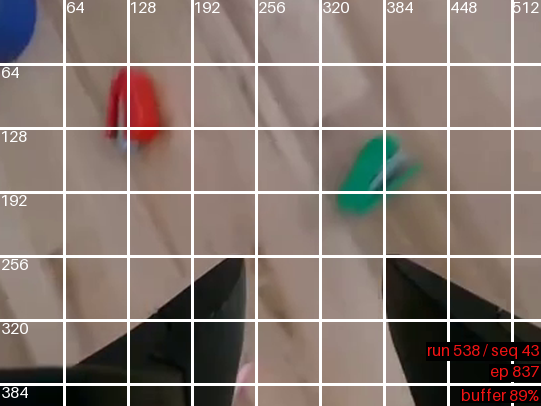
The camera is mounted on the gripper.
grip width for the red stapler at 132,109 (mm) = 28
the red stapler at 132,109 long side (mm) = 42
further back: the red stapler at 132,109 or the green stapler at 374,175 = red stapler
